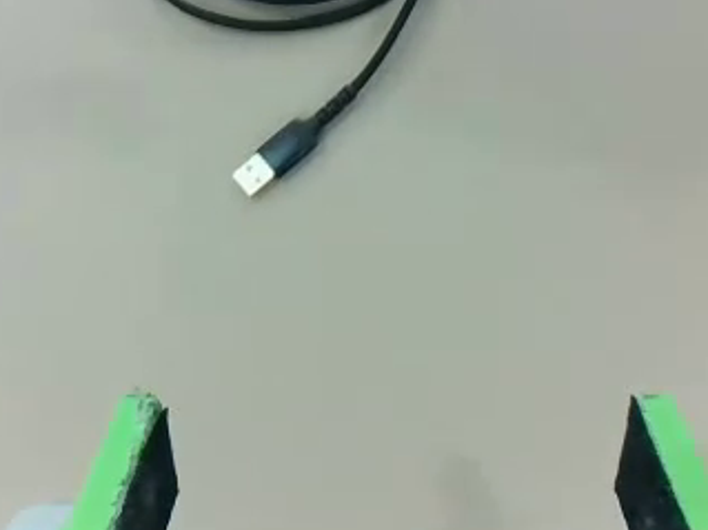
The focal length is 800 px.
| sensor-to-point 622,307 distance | 31.3 centimeters. |
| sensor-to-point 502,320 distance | 31.3 centimeters. |
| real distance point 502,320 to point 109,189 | 16.5 centimeters. |
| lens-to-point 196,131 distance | 31.7 centimeters. |
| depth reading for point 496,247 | 31.4 centimeters. |
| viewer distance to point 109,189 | 31.6 centimeters. |
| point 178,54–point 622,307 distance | 20.8 centimeters. |
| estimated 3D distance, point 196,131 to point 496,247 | 12.8 centimeters. |
